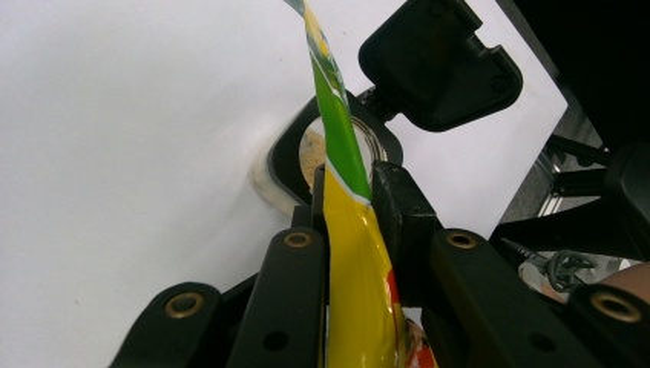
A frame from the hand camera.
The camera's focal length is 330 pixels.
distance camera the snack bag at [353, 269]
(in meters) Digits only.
0.081
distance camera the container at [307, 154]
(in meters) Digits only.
0.198
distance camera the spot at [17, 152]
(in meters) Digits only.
0.209
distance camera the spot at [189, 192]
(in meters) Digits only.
0.246
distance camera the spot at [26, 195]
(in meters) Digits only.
0.209
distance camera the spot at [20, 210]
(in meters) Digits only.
0.207
